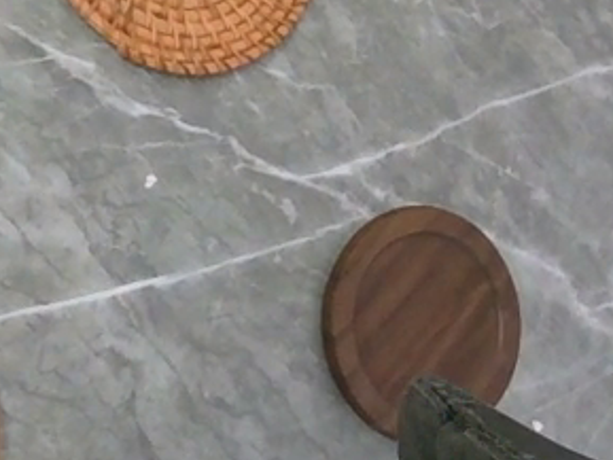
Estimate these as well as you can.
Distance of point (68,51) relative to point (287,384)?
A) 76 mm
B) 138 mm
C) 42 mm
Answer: B
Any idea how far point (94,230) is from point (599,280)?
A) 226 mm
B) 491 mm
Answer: A
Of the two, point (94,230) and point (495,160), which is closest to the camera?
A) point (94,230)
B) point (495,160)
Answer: A
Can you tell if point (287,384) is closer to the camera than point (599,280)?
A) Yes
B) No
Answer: A
